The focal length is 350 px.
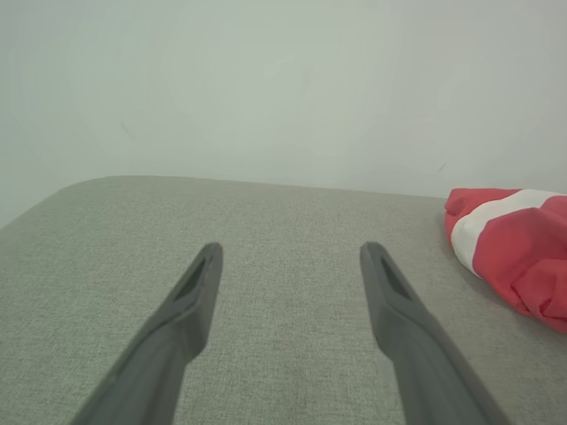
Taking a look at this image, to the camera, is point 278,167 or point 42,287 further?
point 278,167

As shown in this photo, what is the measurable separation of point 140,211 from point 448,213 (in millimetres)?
342

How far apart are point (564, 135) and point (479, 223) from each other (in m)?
0.474

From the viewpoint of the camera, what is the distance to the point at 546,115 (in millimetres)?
597

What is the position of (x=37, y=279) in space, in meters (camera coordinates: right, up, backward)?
(-0.204, -0.055, -0.278)

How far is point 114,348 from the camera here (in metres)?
0.221

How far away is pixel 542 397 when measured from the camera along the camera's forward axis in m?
0.204

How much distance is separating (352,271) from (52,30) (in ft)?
2.025

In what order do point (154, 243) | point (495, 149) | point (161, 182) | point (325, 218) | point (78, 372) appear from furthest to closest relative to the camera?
point (495, 149), point (161, 182), point (325, 218), point (154, 243), point (78, 372)

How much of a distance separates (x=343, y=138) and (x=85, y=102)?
0.456m

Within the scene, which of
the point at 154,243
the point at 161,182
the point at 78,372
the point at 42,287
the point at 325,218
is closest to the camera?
the point at 78,372

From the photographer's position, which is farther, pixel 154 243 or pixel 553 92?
pixel 553 92

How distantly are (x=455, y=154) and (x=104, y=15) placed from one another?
0.631 metres

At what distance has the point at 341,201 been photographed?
43.4 centimetres

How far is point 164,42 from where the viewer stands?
0.573m

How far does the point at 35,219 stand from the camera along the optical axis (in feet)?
1.218

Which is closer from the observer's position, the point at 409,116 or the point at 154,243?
the point at 154,243

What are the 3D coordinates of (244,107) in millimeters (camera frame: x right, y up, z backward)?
(-67, 180, -608)

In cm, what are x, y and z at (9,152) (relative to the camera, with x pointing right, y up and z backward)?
(-52.0, 11.4, -65.2)

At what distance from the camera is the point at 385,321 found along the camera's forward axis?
0.279 feet

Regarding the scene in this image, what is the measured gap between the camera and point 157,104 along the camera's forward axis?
610 mm

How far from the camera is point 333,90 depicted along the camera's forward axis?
593 millimetres

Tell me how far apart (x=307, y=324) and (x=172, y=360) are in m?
0.183
